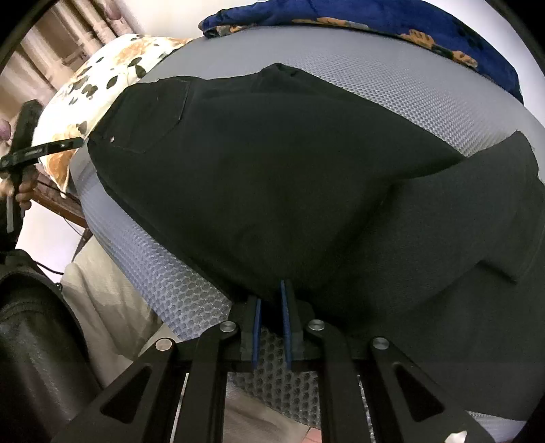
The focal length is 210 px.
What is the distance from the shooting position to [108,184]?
0.614ft

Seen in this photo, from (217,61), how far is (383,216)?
392 mm

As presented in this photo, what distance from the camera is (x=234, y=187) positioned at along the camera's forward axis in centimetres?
14.2

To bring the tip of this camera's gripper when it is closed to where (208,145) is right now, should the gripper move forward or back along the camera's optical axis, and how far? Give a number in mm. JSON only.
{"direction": "forward", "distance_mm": 33}

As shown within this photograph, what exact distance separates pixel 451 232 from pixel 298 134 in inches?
4.94

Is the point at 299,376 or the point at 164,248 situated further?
the point at 164,248

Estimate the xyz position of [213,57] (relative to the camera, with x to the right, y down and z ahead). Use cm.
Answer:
(-12.1, -35.6, 30.8)

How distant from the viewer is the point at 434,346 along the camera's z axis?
0.07m

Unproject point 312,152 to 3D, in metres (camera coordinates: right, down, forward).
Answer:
(0.028, -0.054, 0.137)

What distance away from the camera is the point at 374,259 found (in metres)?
0.10

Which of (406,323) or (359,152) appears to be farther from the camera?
(359,152)

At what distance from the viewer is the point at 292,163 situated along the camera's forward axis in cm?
13.8

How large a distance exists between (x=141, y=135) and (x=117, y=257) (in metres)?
0.15

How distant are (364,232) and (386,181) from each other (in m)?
0.04

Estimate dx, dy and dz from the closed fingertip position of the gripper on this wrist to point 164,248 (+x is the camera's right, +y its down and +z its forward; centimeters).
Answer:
(-8.3, -2.3, 1.5)

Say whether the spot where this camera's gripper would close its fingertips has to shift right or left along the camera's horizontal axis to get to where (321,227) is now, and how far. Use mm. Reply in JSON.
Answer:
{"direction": "right", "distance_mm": 27}

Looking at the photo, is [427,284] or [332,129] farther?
[332,129]

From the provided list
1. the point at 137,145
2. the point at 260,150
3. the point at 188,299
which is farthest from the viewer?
the point at 137,145

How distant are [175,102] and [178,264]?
19.1 centimetres

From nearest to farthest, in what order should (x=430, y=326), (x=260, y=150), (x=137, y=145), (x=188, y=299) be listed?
(x=430, y=326) < (x=188, y=299) < (x=260, y=150) < (x=137, y=145)

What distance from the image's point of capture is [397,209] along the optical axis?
0.11 meters

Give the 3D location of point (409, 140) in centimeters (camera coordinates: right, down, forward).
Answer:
(10.5, -6.9, 12.5)

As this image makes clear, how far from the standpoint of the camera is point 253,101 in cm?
16.6

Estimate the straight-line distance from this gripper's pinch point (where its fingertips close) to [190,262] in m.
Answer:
0.06

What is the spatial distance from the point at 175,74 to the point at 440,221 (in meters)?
0.51

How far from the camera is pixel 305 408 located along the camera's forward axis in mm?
85

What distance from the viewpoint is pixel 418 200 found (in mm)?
107
